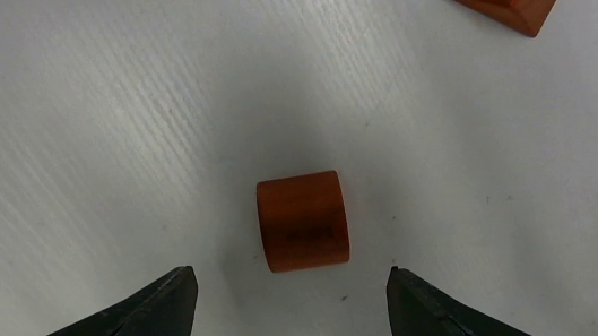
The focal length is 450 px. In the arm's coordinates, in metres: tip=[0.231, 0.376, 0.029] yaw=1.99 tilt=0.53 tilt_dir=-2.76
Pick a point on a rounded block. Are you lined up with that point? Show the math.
Rounded block: pixel (303, 221)
Spot straight below the gripper: (288, 265)
Gap right in the picture ≈ 0.005 m
Gap up in the picture ≈ 0.016 m
Picture right, in the arm's axes = (cos(yaw), sin(yaw)) = (cos(1.99), sin(1.99)) = (-0.407, 0.913)
Picture up, in the arm's axes = (-sin(yaw), cos(yaw)) = (-0.913, -0.407)
Move = gap right · picture right + gap up · picture up = 0.005 · (-0.407, 0.913) + 0.016 · (-0.913, -0.407) = (-0.017, -0.002) m
Target = tip + move = (0.231, 0.376) + (-0.017, -0.002) = (0.214, 0.374) m
Length of the move = √((-0.017)² + (-0.002)²) = 0.017 m
Lined up (within 0.02 m)? 0.017 < 0.02, so yes
